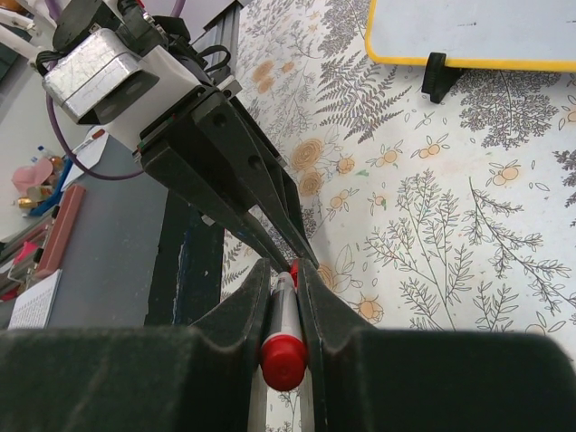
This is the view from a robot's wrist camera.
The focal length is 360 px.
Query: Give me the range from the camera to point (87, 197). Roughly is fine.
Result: 740 mm
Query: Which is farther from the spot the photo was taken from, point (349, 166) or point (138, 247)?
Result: Point (138, 247)
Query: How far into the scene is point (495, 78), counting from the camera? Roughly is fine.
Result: 278 mm
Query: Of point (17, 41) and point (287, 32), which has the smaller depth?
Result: Point (287, 32)
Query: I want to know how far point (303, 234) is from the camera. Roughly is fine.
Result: 248 mm
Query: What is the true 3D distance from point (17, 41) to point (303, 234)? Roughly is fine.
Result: 1543 mm
